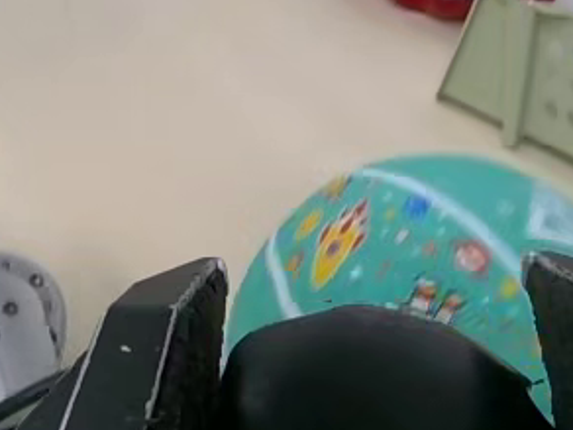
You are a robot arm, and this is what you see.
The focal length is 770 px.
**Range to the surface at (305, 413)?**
7.5 cm

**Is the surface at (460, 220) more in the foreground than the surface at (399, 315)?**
no

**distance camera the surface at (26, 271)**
30.7 cm

